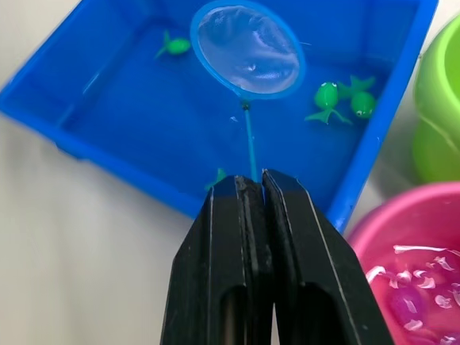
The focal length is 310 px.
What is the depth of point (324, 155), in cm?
21.8
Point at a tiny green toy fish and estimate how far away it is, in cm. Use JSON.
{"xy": [327, 95], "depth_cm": 22.9}
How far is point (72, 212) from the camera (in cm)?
27.3
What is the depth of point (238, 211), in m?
0.069
